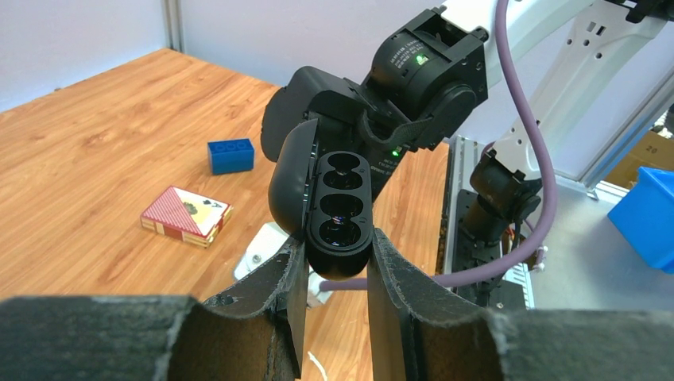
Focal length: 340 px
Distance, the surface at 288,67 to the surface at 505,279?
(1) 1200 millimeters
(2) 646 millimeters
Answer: 2
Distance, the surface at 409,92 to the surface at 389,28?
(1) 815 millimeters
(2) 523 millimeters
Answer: 2
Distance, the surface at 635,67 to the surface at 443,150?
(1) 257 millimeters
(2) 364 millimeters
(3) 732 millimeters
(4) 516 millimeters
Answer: 2
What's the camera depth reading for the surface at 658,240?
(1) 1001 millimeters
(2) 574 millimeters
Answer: 2
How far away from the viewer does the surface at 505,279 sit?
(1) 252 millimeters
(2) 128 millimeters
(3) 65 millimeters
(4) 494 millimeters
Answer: 4
